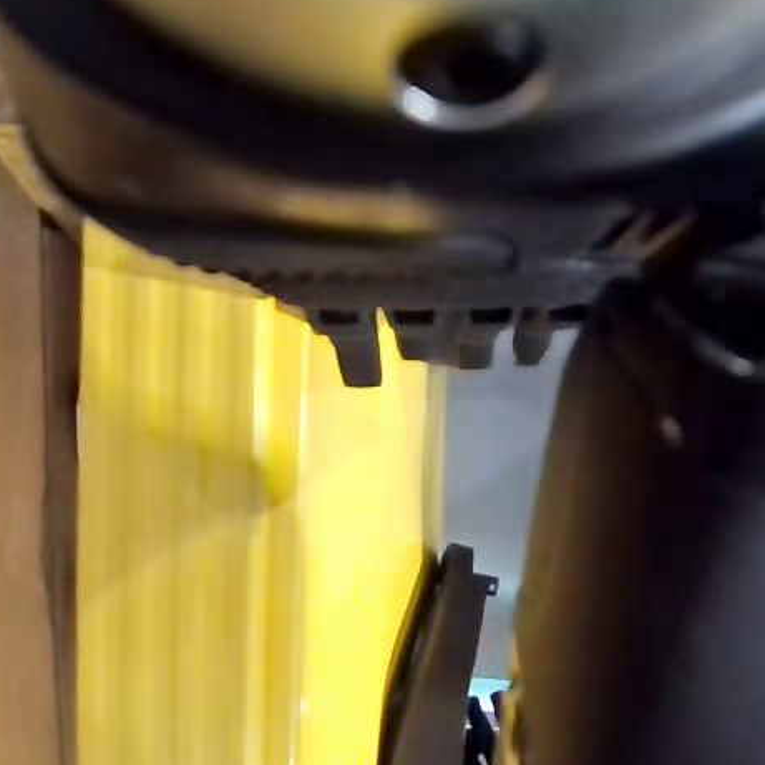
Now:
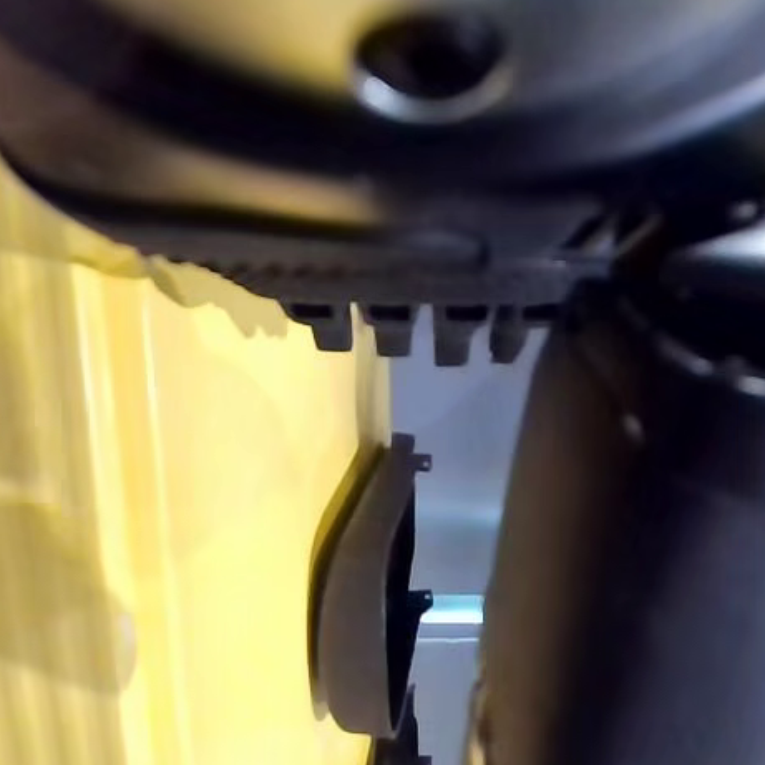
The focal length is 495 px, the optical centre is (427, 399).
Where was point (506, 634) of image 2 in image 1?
on the gripper
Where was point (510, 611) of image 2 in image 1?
on the gripper
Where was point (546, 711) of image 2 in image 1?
on the gripper
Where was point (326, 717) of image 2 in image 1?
out of view
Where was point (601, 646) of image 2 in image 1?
on the gripper
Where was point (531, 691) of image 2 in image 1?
on the gripper
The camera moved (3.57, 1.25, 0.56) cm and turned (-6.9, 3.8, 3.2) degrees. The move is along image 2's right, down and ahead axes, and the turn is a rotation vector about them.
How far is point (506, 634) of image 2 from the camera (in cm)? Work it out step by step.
Match in image 1: it moves with the camera, so can't triangulate
Depth ≈ 6.9 cm
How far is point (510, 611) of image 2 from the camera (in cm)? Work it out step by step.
Match in image 1: it moves with the camera, so can't triangulate
Depth ≈ 6.9 cm
